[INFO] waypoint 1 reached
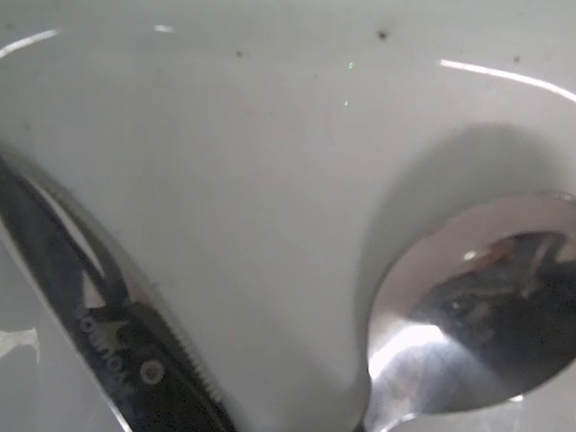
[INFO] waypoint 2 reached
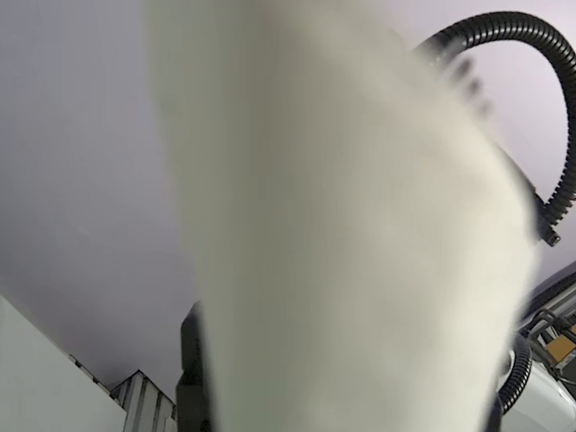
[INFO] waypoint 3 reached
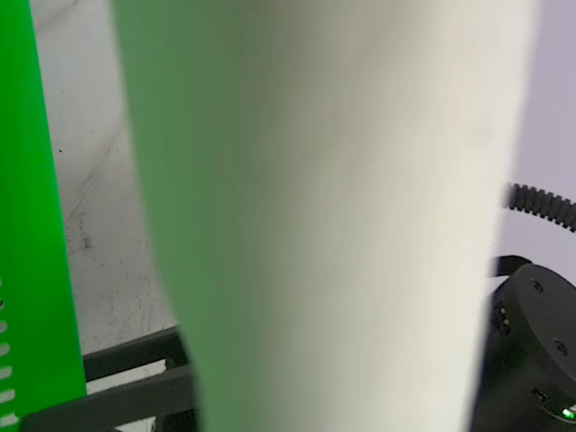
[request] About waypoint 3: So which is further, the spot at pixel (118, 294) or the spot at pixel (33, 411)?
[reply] the spot at pixel (118, 294)
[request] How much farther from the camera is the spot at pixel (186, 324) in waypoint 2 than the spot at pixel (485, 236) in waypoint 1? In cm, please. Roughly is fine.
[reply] 10 centimeters
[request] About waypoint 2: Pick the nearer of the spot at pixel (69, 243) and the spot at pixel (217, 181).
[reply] the spot at pixel (217, 181)
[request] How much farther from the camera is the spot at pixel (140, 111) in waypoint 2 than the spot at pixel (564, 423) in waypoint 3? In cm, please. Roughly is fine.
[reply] 41 centimeters
